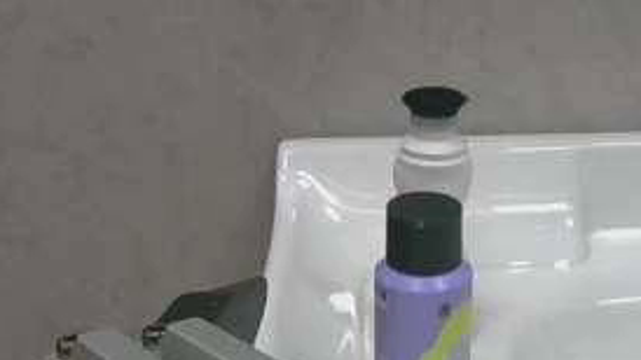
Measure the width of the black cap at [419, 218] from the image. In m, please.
I'd put it at 0.032 m.
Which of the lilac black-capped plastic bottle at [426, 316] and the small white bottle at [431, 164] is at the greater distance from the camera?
I'd go with the small white bottle.
